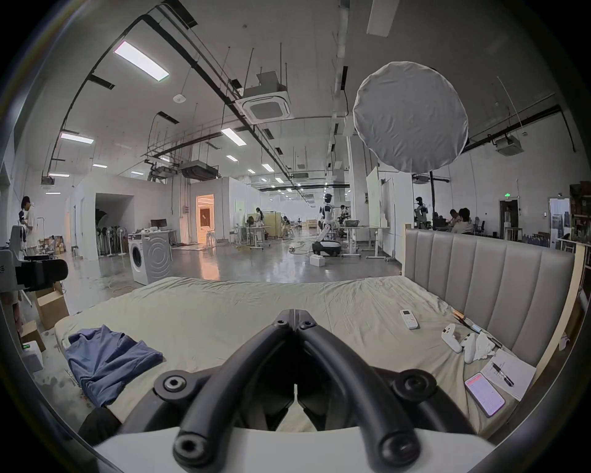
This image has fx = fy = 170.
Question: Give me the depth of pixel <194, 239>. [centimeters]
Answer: 688 cm.

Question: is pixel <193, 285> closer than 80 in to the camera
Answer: yes

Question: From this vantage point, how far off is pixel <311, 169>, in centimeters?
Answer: Roughly 749 cm from the viewpoint.

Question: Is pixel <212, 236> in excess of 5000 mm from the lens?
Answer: yes

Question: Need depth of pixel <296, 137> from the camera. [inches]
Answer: 273 in.

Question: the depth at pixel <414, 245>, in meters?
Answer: Around 0.96 m.

